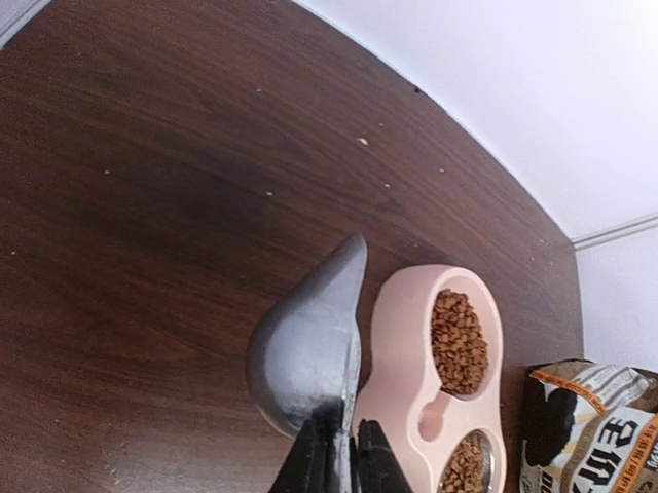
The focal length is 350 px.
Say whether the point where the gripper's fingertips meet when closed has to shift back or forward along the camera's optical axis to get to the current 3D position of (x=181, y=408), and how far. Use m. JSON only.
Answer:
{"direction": "forward", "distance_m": 0.102}

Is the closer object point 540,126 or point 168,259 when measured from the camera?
point 168,259

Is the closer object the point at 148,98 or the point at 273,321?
the point at 273,321

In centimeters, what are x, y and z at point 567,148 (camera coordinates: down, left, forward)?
(-21.1, -44.8, 55.4)

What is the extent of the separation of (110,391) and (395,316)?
22.8cm

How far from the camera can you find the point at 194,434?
0.638ft

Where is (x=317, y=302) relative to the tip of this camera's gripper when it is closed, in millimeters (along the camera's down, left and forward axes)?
(-39, 8, 13)

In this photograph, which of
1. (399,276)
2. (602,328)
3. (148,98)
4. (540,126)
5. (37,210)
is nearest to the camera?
(37,210)

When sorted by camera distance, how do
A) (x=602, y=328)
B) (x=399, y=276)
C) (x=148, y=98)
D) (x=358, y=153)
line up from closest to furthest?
(x=148, y=98), (x=399, y=276), (x=358, y=153), (x=602, y=328)

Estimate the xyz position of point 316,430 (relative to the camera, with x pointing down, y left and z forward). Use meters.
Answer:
(0.046, 0.006, 0.084)

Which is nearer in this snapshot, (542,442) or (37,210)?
(37,210)

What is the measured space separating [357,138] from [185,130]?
18.5 centimetres

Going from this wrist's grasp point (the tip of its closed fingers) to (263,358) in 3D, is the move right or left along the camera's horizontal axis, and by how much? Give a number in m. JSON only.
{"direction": "left", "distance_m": 0.023}

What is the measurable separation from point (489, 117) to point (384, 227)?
1.179 ft

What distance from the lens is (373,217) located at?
0.343 meters

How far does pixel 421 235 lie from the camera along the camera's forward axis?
38.1 centimetres

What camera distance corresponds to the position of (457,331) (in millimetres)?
310

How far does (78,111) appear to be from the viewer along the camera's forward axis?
7.60 inches

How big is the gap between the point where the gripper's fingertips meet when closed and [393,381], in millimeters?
191

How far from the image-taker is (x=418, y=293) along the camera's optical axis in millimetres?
294

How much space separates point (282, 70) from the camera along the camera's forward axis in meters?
0.323

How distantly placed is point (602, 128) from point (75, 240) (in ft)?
2.516

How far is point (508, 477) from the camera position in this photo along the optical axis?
1.258 ft

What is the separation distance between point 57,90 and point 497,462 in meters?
0.538

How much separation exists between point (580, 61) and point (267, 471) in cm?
65.3

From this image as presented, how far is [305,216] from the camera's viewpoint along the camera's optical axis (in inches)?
11.55

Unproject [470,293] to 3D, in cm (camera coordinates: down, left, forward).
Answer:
(3.9, -14.0, 34.7)
